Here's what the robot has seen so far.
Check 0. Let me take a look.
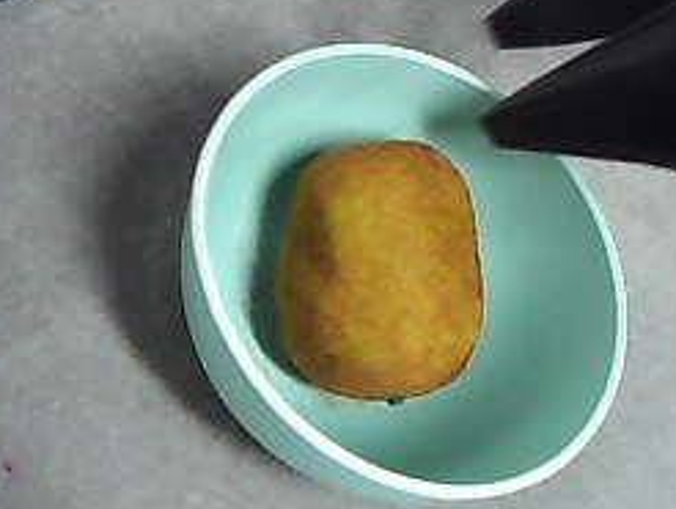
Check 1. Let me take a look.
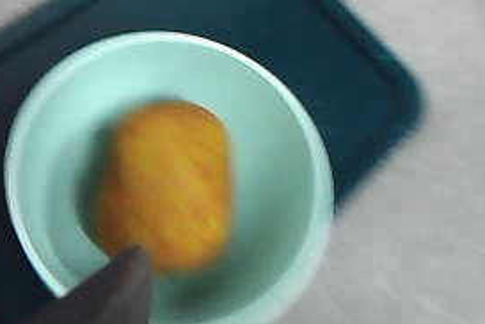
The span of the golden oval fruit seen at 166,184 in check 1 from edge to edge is two inches.
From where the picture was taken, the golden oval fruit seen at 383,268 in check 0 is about twelve inches away.
